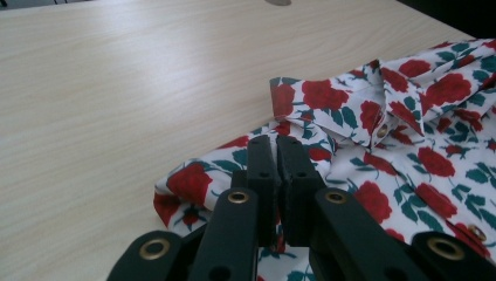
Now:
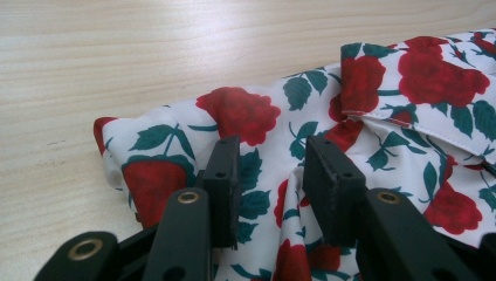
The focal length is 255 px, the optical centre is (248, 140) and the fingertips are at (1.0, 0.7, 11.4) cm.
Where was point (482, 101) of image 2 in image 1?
[346, 106]
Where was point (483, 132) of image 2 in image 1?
[348, 124]
